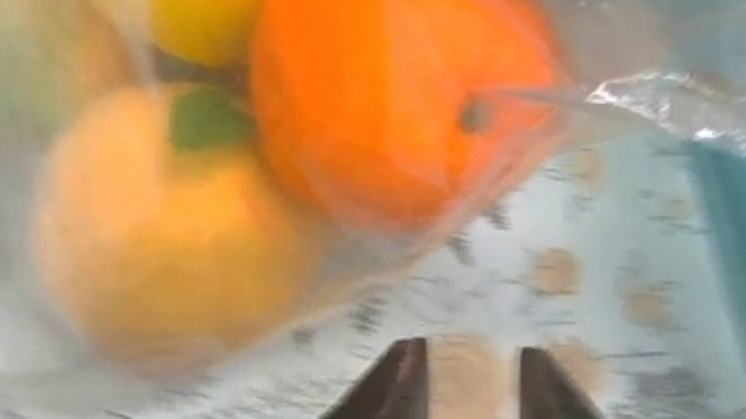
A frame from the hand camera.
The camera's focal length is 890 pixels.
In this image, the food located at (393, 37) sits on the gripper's left.
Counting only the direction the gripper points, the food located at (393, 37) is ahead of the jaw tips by 7.4 cm.
